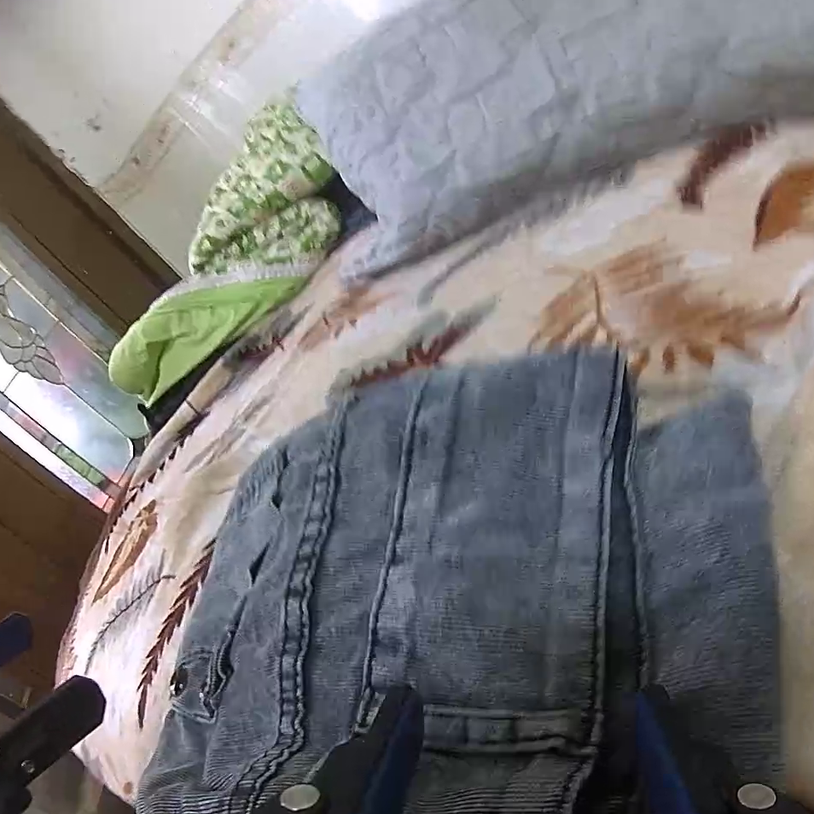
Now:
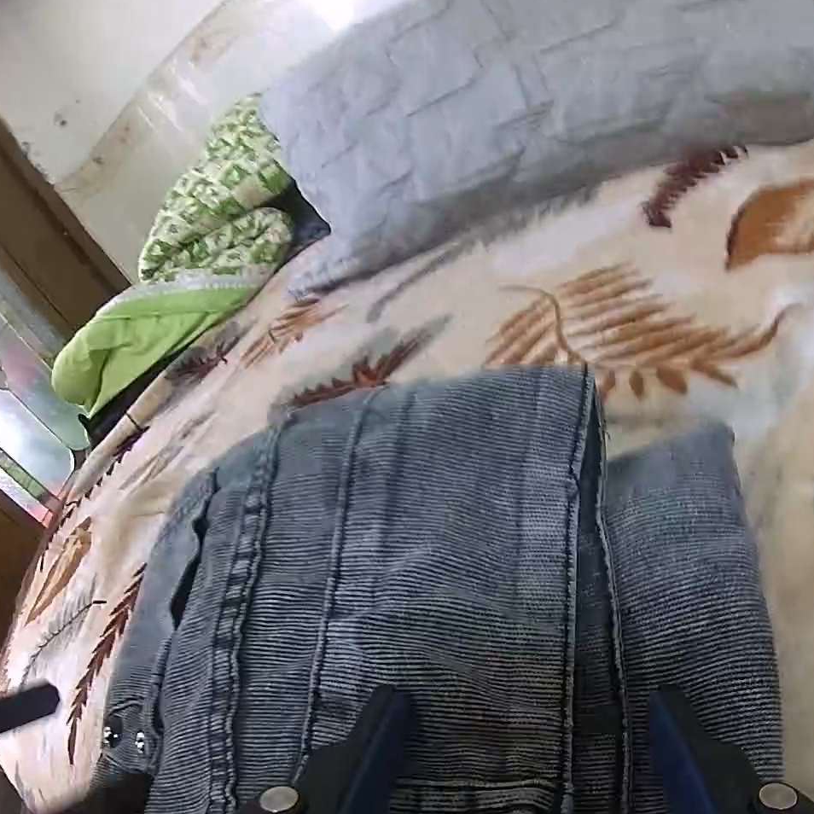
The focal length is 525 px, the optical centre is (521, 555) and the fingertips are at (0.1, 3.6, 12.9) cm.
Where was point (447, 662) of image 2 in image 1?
[492, 603]
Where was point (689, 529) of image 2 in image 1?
[705, 487]
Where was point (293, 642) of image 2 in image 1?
[357, 588]
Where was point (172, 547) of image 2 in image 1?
[246, 517]
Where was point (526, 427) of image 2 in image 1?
[565, 400]
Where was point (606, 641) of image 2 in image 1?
[631, 583]
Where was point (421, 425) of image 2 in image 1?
[473, 401]
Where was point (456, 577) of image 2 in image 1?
[503, 530]
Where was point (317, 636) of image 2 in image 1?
[378, 582]
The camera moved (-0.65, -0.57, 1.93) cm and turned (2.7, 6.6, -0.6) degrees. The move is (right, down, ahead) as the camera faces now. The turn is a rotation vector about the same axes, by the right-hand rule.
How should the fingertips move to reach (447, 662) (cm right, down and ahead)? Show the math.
In image 1: (492, 603)
Lens distortion: small
Corrected for the turn = (492, 603) rotated by (-2.7, -6.6, 0.6) degrees = (430, 628)
Disparity in y = 628 - 662 = -34 px
Pixels from centre = 628 - 555 = 73 px
Depth = (focal length · move down - pixels from centre · move ahead) / disparity = (525 · (-0.57) - 73 · 1.93) / (-34) = (-299.25 - 140.89) / (-34) = -440.14 / (-34) = 12.9 cm
Right of the camera = (x - centre x) · depth / focal length = (447 - 521) · 12.9 / 525 = -1.8 cm
Down from the camera = (y - centre y) · depth / focal length = (662 - 555) · 12.9 / 525 = 2.6 cm
Offset = (right, down, depth) - fingertips = (-1.8, 2.6, 12.9) - (0.1, 3.6, 12.9) = (-1.9, -1.0, 0.0) cm
Is that point where the fingertips would close? yes
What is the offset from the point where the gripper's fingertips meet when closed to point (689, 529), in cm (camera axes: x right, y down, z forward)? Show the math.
In image 1: (705, 487)
Lens distortion: too large to triangulate
Estimated depth ≈ 13.3 cm
Right of the camera = (x - centre x) · depth / focal length = (689 - 521) · 13.3 / 525 = 4.3 cm
Down from the camera = (y - centre y) · depth / focal length = (529 - 555) · 13.3 / 525 = -0.7 cm
Offset = (right, down, depth) - fingertips = (4.3, -0.7, 13.3) - (0.1, 3.6, 12.9) = (4.2, -4.3, 0.4) cm
Is that point where the fingertips would close? no
